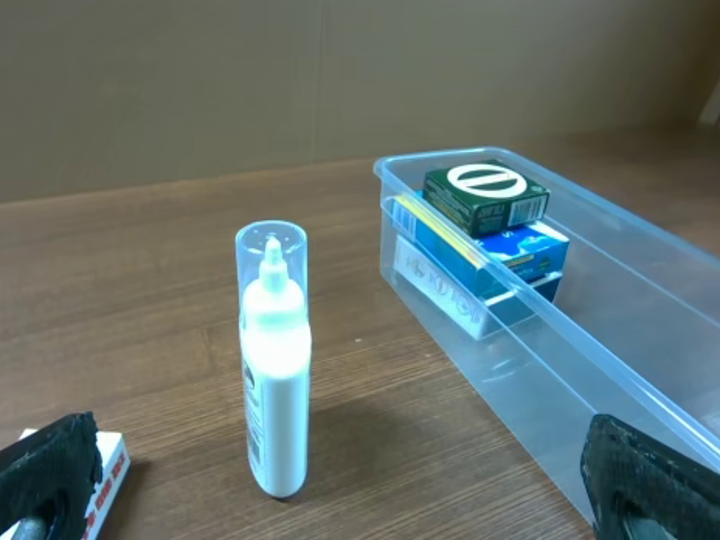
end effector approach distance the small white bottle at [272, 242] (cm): 11.5
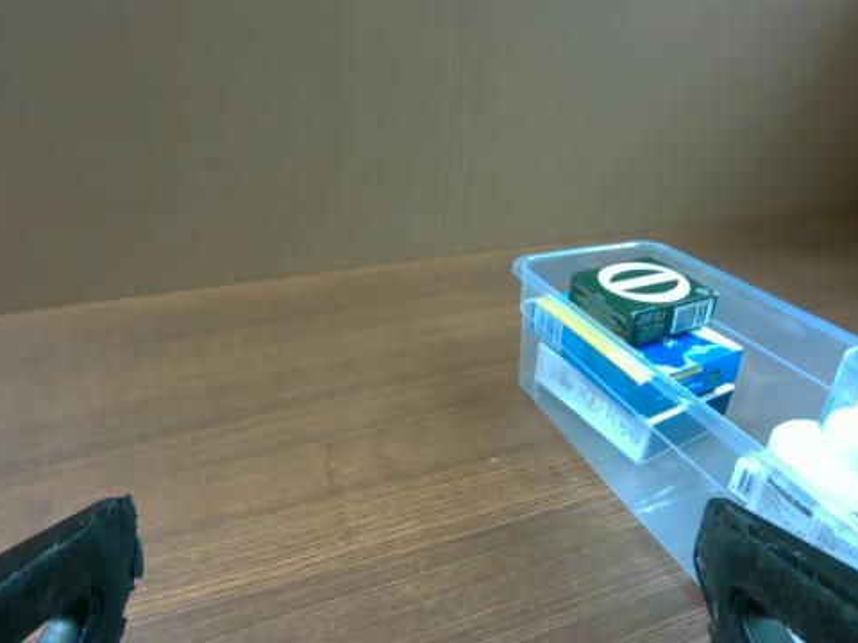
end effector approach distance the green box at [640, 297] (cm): 25.1
